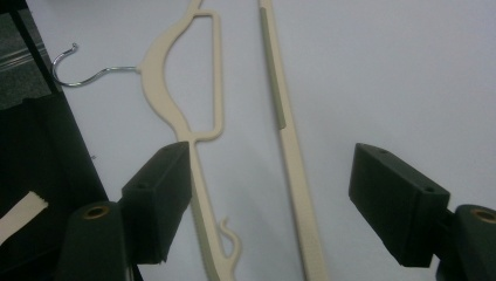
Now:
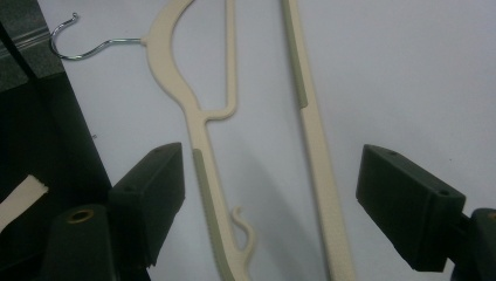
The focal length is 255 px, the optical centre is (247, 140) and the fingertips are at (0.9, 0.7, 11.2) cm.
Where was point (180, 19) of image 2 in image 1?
[171, 49]
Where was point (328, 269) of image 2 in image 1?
[304, 272]
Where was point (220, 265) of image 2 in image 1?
[209, 271]
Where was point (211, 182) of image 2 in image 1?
[200, 197]
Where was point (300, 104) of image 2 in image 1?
[279, 125]
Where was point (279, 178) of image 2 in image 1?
[260, 193]
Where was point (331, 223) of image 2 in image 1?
[306, 231]
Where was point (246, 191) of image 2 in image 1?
[231, 205]
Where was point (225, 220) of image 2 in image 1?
[213, 231]
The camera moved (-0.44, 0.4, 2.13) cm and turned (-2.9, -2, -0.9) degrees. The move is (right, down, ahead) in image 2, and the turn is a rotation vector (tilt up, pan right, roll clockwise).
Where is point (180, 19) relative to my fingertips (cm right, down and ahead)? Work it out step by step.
In image 1: (171, 49)
Lens distortion: small
Corrected for the turn = (171, 49) rotated by (2.9, 2, 0.9) degrees = (181, 34)
Disparity in y = 34 - 19 = 15 px
Pixels from centre = 34 - 140 = -106 px
Depth = (focal length × move down - pixels from centre × move ahead) / disparity = (255 × 0.4 - (-106) × 2.13) / 15 = (102 - (-225.78)) / 15 = 327.78 / 15 = 21.9 cm
Right of the camera = (x - centre x) × depth / focal length = (180 - 247) × 21.9 / 255 = -5.8 cm
Down from the camera = (y - centre y) × depth / focal length = (19 - 140) × 21.9 / 255 = -10.4 cm
Offset = (right, down, depth) - fingertips = (-5.8, -10.4, 21.9) - (0.9, 0.7, 11.2) = (-6.7, -11.1, 10.7) cm
Between the fingers? no
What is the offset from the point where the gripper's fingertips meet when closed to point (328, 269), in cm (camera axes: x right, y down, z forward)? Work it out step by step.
In image 1: (304, 272)
Lens distortion: small
Corrected for the turn = (304, 272) rotated by (2.9, 2, 0.9) degrees = (310, 258)
Disparity in x = 310 - 328 = -18 px
Pixels from centre = 310 - 247 = 63 px
Depth = (focal length × move right - pixels from centre × move ahead) / disparity = (255 × (-0.44) - 63 × 2.13) / (-18) = (-112.2 - 134.19) / (-18) = -246.39 / (-18) = 13.7 cm
Right of the camera = (x - centre x) × depth / focal length = (328 - 247) × 13.7 / 255 = 4.4 cm
Down from the camera = (y - centre y) × depth / focal length = (269 - 140) × 13.7 / 255 = 6.9 cm
Offset = (right, down, depth) - fingertips = (4.4, 6.9, 13.7) - (0.9, 0.7, 11.2) = (3.5, 6.2, 2.5) cm
Between the fingers? no
